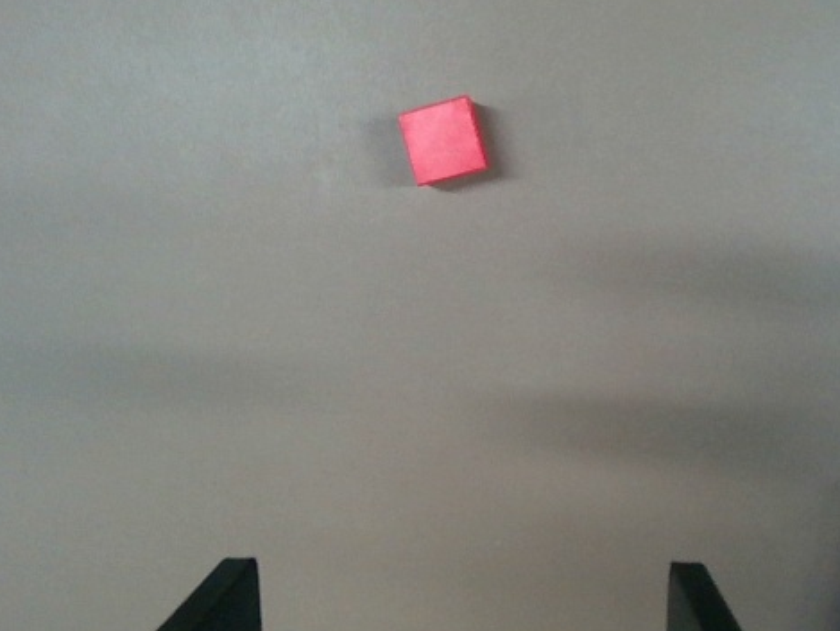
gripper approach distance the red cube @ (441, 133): 147 mm
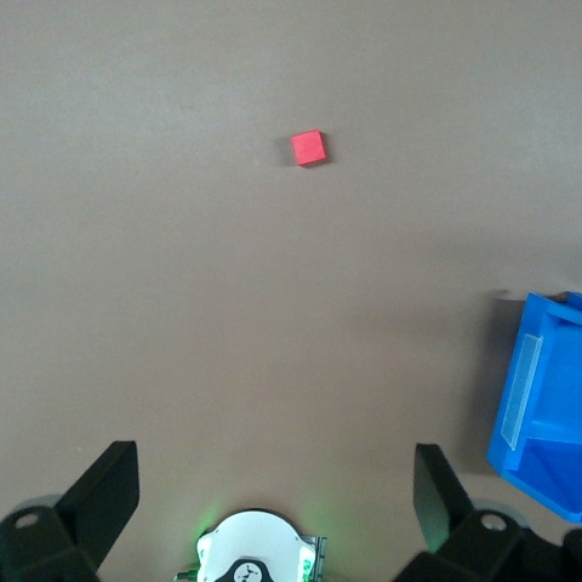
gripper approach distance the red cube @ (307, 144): 381 mm
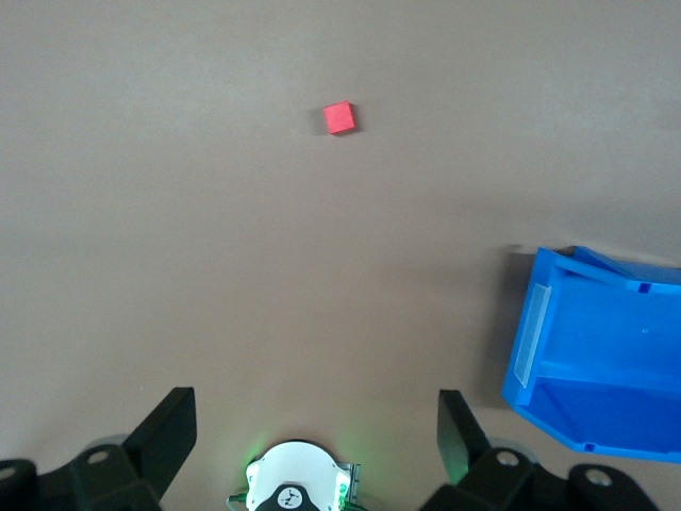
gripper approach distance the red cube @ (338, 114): 365 mm
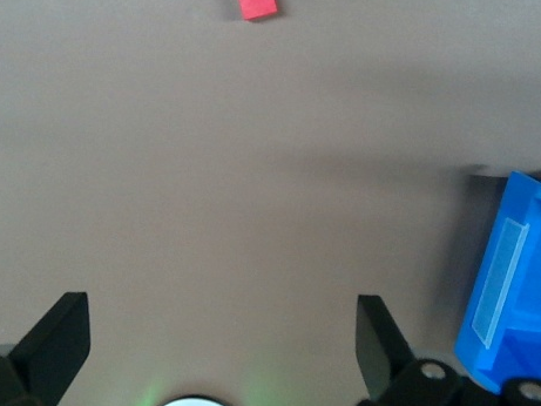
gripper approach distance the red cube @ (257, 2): 279 mm
